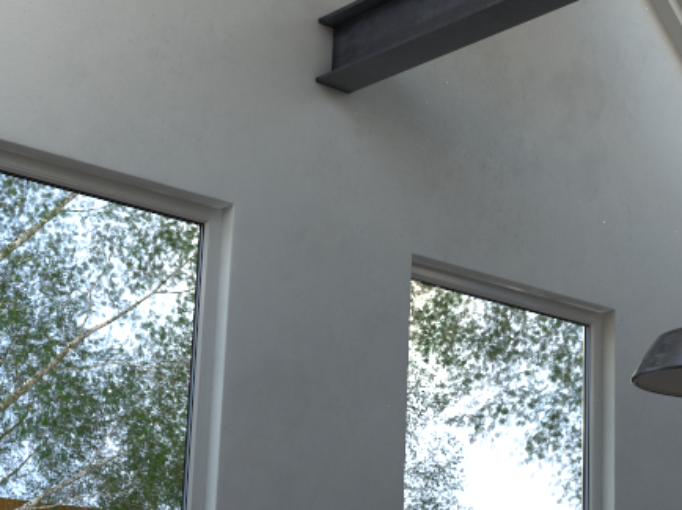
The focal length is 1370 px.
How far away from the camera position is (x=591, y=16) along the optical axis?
5182 mm

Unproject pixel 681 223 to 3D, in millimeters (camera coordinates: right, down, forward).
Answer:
(1271, -112, 5322)

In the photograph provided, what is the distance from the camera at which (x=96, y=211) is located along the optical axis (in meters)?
3.76

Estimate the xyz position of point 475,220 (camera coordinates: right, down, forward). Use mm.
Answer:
(436, -110, 4595)

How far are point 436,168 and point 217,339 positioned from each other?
1052 mm

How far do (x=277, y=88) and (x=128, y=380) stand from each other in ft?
3.34

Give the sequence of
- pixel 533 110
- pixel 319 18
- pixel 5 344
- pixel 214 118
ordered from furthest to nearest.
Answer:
pixel 533 110 > pixel 319 18 > pixel 214 118 > pixel 5 344

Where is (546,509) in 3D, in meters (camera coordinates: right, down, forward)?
(0.68, 0.86, 4.68)

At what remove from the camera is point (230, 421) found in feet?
12.5

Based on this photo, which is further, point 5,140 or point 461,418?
point 461,418

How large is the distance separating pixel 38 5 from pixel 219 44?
587 millimetres

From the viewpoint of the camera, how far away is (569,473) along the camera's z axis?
4.79 metres

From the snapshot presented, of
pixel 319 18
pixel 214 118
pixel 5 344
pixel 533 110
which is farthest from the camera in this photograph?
pixel 533 110

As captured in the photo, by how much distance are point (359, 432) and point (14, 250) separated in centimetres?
119

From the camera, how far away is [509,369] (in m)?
4.69

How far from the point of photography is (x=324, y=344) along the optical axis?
4.08m

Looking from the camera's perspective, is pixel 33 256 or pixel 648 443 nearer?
pixel 33 256

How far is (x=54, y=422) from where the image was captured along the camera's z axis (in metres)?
3.55

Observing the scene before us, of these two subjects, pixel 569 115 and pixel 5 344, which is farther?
pixel 569 115

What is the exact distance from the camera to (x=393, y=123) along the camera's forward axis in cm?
443

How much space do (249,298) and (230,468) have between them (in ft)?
1.62

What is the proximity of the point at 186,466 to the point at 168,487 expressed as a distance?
0.08 m

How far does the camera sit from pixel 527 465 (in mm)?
4664
